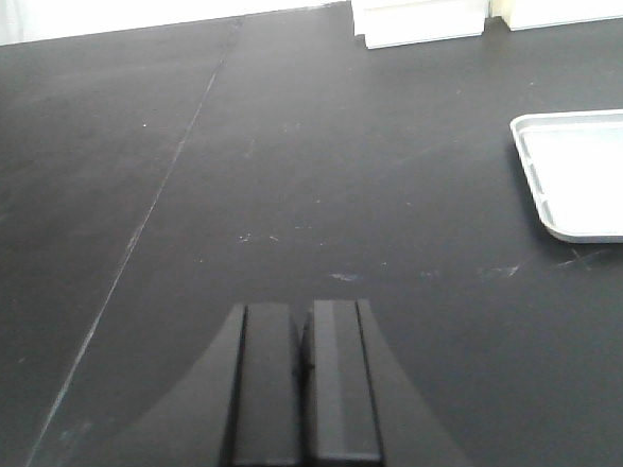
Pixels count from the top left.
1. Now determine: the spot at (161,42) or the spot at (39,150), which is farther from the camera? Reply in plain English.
Looks like the spot at (161,42).
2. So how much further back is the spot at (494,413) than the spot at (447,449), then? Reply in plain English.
6.3 inches farther.
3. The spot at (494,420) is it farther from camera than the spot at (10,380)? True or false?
false
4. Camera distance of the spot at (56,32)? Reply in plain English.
About 31.2 inches.
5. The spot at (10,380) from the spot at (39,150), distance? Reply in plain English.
Around 11.7 inches.
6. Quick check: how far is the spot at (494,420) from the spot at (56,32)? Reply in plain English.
~32.7 inches
